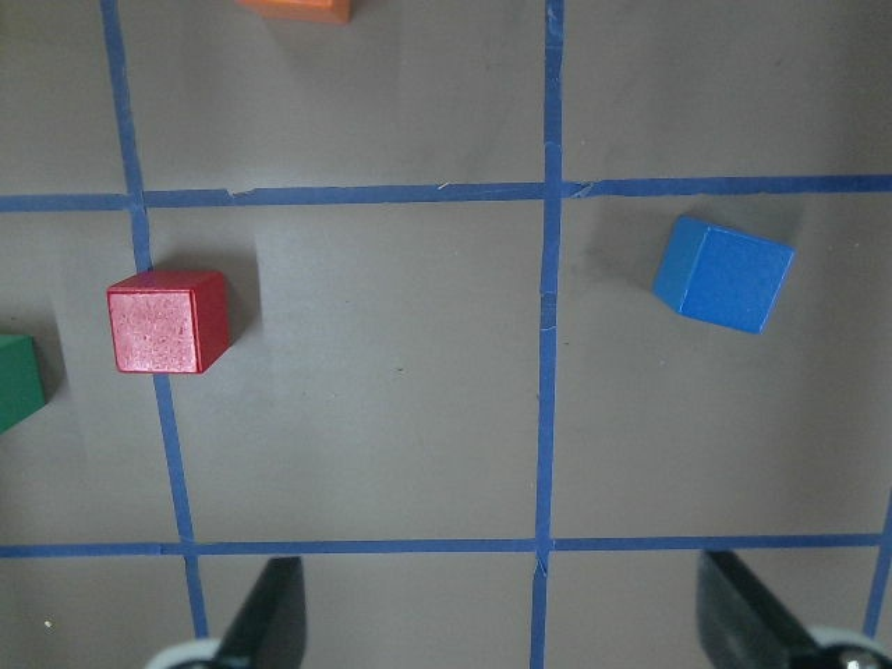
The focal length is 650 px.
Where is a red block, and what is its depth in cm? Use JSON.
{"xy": [169, 314], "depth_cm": 35.1}
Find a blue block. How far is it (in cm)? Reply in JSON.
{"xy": [722, 275], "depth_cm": 33.8}
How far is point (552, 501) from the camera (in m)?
0.436
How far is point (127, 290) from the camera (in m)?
0.349
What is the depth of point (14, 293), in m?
0.400
